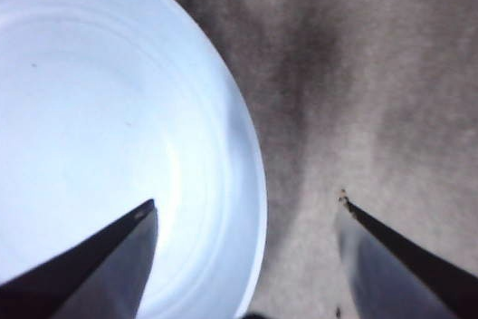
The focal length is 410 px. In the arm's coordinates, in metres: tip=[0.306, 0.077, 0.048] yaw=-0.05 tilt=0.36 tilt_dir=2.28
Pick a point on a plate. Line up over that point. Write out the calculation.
Plate: pixel (98, 104)
Going straight down, the gripper lands at: (256, 198)
Error right in the image ≈ -0.078 m
Error up in the image ≈ 0.031 m
Image right, in the arm's axes = (cos(yaw), sin(yaw)) = (cos(-0.05), sin(-0.05)) = (0.999, -0.050)
Image up, in the arm's axes = (-sin(yaw), cos(yaw)) = (0.050, 0.999)
Move = error right × image right + error up × image up = -0.078 × (0.999, -0.050) + 0.031 × (0.050, 0.999) = (-0.076, 0.035) m
Target = tip + move = (0.306, 0.077) + (-0.076, 0.035) = (0.230, 0.112) m
Distance to move = √((-0.076)² + 0.035²) = 0.084 m
Already lined up (within 0.02 m)? 0.084 ≥ 0.02, so no
